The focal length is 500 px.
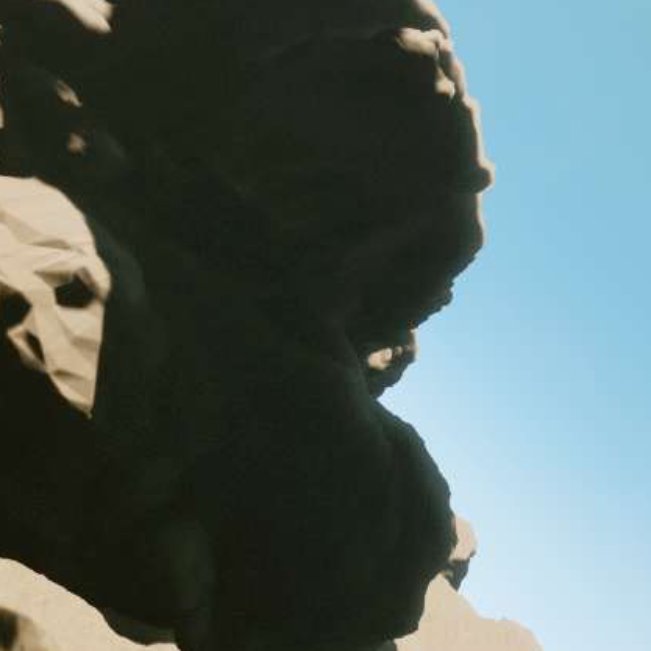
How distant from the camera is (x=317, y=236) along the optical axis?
109ft

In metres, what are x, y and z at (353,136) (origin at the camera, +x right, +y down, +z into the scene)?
(1.79, -11.43, 29.93)

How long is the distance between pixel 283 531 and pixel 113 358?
1421 centimetres

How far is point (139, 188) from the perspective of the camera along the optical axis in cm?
2861

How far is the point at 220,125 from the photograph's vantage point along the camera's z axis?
1197 inches

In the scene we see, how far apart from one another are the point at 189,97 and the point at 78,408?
59.9 feet

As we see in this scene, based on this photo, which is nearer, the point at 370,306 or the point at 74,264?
the point at 74,264

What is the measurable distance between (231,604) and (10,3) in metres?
29.8

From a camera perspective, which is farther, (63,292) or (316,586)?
(316,586)

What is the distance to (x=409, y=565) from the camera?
106 feet

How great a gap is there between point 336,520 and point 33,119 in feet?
84.3

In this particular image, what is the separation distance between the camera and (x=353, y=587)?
29.4 metres

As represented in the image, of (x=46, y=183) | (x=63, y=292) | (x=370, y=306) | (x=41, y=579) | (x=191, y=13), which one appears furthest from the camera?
(x=370, y=306)

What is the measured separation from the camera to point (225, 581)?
2669 cm

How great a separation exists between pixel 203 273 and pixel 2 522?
14.8m

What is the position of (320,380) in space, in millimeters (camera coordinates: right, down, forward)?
(-183, 3588, 33489)

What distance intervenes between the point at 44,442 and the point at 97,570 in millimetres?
6774

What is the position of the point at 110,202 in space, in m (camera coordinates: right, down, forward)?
(-10.53, -6.15, 25.74)

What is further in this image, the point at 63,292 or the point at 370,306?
the point at 370,306

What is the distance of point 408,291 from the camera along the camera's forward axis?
141 ft

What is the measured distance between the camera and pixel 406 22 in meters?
29.6

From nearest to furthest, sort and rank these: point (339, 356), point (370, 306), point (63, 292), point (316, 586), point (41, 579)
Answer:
1. point (41, 579)
2. point (63, 292)
3. point (316, 586)
4. point (339, 356)
5. point (370, 306)

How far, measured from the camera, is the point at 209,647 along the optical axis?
24850 millimetres
